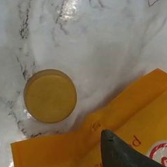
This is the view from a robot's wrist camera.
How wide should I open the fingers to get around the golden-orange cap at pixel (49, 96)?
(A) 16 millimeters
(B) 39 millimeters
(C) 25 millimeters
(D) 10 millimeters
Answer: B
Depth estimate for the yellow snack packet at pixel (146, 142), please.
(A) 157 millimeters
(B) 670 millimeters
(C) 1384 millimeters
(D) 324 millimeters
Answer: A
please estimate depth for the golden-orange cap at pixel (49, 96)
(A) 19 millimeters
(B) 91 millimeters
(C) 199 millimeters
(D) 42 millimeters
Answer: C
How long would a straight line from the golden-orange cap at pixel (49, 96) to the yellow snack packet at pixel (146, 142) be?
(A) 165 millimeters
(B) 77 millimeters
Answer: B
